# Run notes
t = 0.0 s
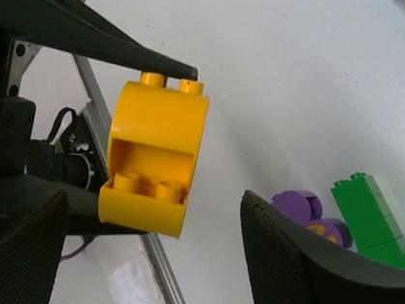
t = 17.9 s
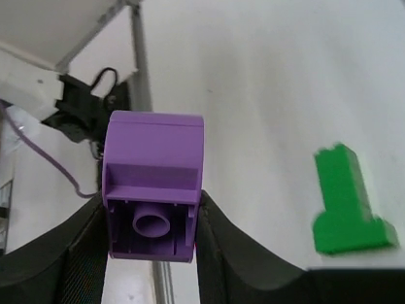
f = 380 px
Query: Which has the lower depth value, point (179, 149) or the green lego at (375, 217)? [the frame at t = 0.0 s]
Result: The nearer one is point (179, 149).
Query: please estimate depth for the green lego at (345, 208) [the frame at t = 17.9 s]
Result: 14.1 in or so.
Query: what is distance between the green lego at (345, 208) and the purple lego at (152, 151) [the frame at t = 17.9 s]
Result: I get 11.2 in.
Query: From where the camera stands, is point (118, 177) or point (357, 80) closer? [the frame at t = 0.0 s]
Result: Point (118, 177) is nearer the lens.
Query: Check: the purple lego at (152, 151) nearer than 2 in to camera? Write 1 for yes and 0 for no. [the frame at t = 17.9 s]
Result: 0
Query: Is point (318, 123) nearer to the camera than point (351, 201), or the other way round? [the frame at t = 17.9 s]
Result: I'd say point (351, 201).
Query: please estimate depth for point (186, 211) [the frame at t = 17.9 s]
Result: About 5.2 in.
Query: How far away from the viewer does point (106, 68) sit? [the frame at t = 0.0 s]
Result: About 24.0 in from the camera.
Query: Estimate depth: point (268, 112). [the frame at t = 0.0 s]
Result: I'd say 17.0 in.
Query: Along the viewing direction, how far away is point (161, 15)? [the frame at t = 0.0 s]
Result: Estimated at 21.4 in.
